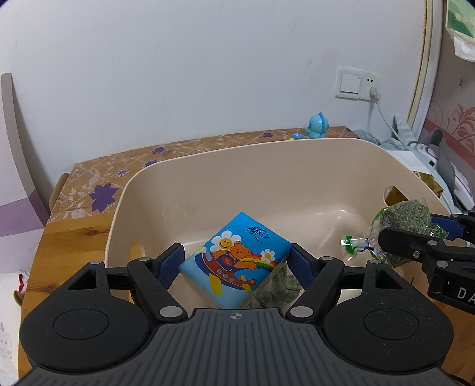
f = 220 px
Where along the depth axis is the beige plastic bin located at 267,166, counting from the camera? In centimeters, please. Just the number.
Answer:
24.6
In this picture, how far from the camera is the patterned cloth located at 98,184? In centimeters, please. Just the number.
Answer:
37.5
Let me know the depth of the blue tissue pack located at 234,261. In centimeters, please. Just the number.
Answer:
13.0
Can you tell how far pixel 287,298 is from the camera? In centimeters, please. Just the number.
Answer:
18.1
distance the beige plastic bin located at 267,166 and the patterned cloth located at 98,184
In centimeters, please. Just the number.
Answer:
33.2
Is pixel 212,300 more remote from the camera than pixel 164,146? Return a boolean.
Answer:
false
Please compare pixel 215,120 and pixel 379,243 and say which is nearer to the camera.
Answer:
pixel 379,243
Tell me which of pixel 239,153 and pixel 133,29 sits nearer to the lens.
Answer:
pixel 239,153
